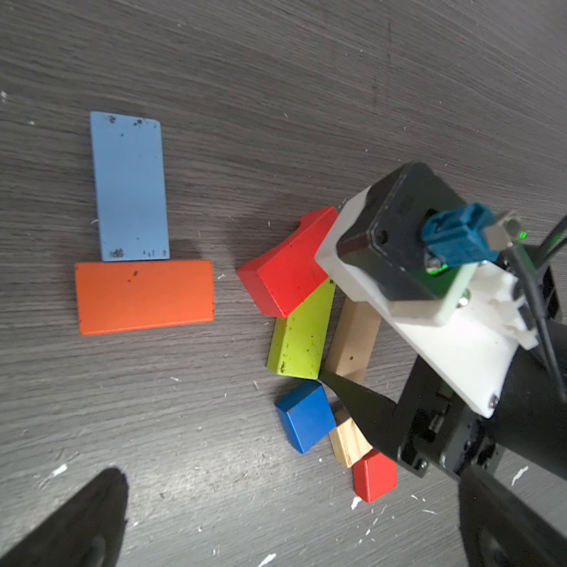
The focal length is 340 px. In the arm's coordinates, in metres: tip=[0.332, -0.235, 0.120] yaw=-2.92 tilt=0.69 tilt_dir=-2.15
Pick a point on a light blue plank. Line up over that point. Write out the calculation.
Light blue plank: at (128, 150)
Going straight down, the gripper lands at: (184, 392)
Error right in the picture: about -0.030 m
Error up in the picture: about 0.110 m
Picture right, in the arm's axes = (cos(yaw), sin(yaw)) = (cos(-2.92), sin(-2.92)) = (-0.976, -0.220)
Picture up, in the arm's axes = (-sin(yaw), cos(yaw)) = (0.220, -0.976)
Move = error right * picture right + error up * picture up = -0.030 * (-0.976, -0.220) + 0.110 * (0.220, -0.976) = (0.053, -0.101) m
Goal = tip + move = (0.332, -0.235) + (0.053, -0.101) = (0.385, -0.336) m
Distance to move = sqrt(0.053^2 + (-0.101)^2) = 0.114 m
Lined up before the move (within 0.02 m)? 0.114 >= 0.02, so no
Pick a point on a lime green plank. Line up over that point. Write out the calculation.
Lime green plank: at (294, 348)
Going straight down, the gripper lands at: (184, 392)
Error right in the picture: about 0.061 m
Error up in the picture: about 0.019 m
Picture right, in the arm's axes = (cos(yaw), sin(yaw)) = (cos(-2.92), sin(-2.92)) = (-0.976, -0.220)
Picture up, in the arm's axes = (-sin(yaw), cos(yaw)) = (0.220, -0.976)
Move = error right * picture right + error up * picture up = 0.061 * (-0.976, -0.220) + 0.019 * (0.220, -0.976) = (-0.055, -0.032) m
Goal = tip + move = (0.332, -0.235) + (-0.055, -0.032) = (0.277, -0.267) m
Distance to move = sqrt((-0.055)^2 + (-0.032)^2) = 0.064 m
Lined up before the move (within 0.02 m)? 0.064 >= 0.02, so no
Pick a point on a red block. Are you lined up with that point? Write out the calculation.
Red block: at (281, 277)
Going straight down, the gripper lands at: (184, 392)
Error right in the picture: about 0.043 m
Error up in the picture: about 0.057 m
Picture right, in the arm's axes = (cos(yaw), sin(yaw)) = (cos(-2.92), sin(-2.92)) = (-0.976, -0.220)
Picture up, in the arm's axes = (-sin(yaw), cos(yaw)) = (0.220, -0.976)
Move = error right * picture right + error up * picture up = 0.043 * (-0.976, -0.220) + 0.057 * (0.220, -0.976) = (-0.029, -0.065) m
Goal = tip + move = (0.332, -0.235) + (-0.029, -0.065) = (0.303, -0.300) m
Distance to move = sqrt((-0.029)^2 + (-0.065)^2) = 0.071 m
Lined up (within 0.02 m)? 0.071 >= 0.02, so no
